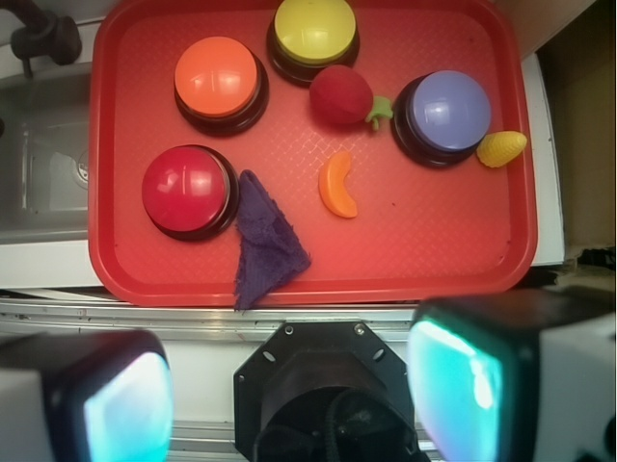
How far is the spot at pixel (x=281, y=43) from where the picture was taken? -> 27 cm
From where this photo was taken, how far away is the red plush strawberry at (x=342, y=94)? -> 25 cm
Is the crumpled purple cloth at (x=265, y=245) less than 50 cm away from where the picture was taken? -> yes
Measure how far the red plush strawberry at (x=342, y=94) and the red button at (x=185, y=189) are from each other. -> 15 cm
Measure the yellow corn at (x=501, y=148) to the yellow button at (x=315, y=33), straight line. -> 19 cm
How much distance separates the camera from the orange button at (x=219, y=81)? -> 26 cm
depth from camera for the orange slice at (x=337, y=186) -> 27 cm
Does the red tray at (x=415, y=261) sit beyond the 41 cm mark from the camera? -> no
